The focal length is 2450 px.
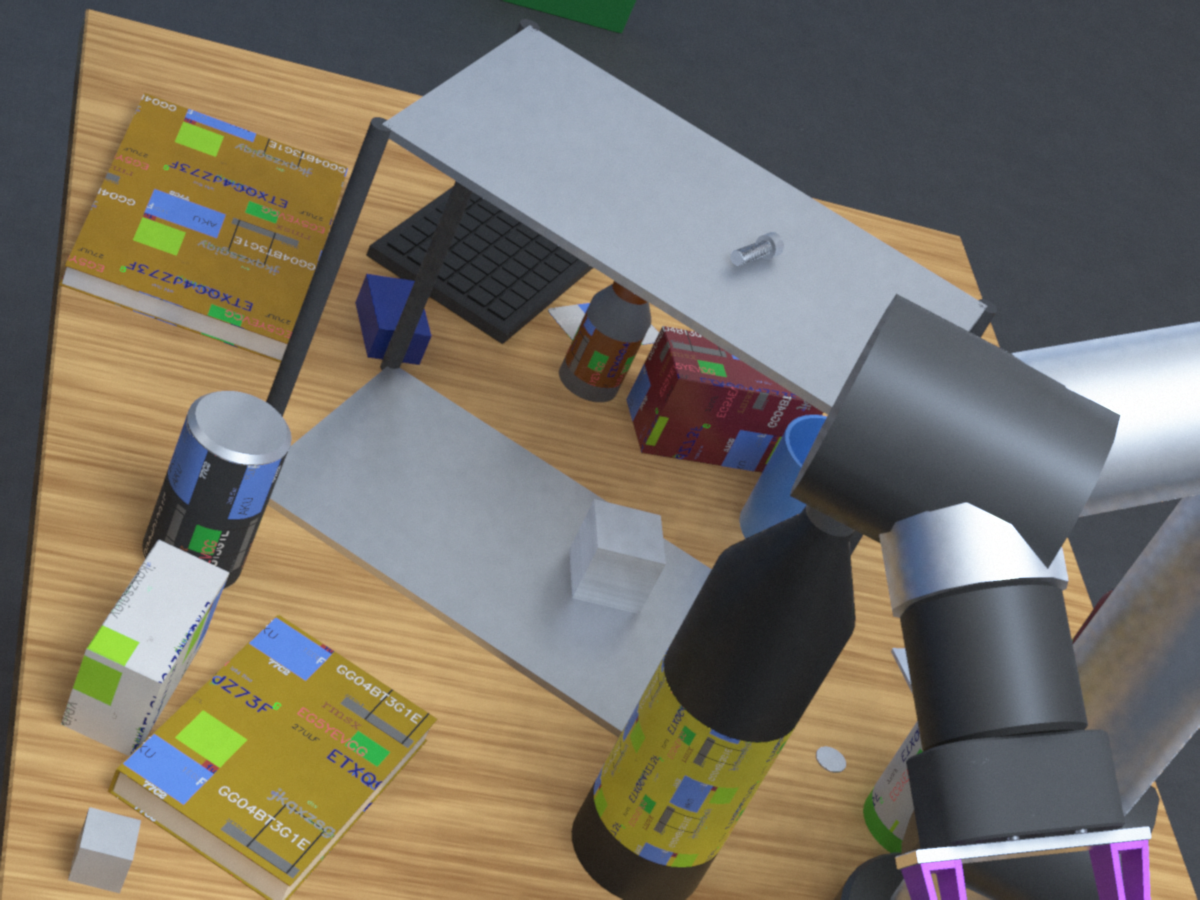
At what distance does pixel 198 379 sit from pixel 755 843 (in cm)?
50.8

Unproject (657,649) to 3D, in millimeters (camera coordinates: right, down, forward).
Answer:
(39, 136, 1675)

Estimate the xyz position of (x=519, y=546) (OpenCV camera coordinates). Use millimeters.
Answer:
(-56, 67, 1702)

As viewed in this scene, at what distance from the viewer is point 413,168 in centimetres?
202.0

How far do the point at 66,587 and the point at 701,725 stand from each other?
41.3cm

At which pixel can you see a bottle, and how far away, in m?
(605, 344), 1.836 m

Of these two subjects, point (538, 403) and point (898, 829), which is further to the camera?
point (538, 403)

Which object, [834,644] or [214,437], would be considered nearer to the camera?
[834,644]

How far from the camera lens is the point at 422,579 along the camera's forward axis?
164.1cm

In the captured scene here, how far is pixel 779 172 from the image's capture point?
370.4cm

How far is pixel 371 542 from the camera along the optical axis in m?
1.649

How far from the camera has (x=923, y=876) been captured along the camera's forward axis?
41.57 inches

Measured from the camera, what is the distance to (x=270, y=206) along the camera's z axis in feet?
6.147

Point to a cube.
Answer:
[617,556]

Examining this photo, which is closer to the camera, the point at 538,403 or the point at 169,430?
the point at 169,430

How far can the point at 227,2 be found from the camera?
3488 mm

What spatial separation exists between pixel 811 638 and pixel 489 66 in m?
0.446

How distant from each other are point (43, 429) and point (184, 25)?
187.2 centimetres

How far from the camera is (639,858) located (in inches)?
58.19
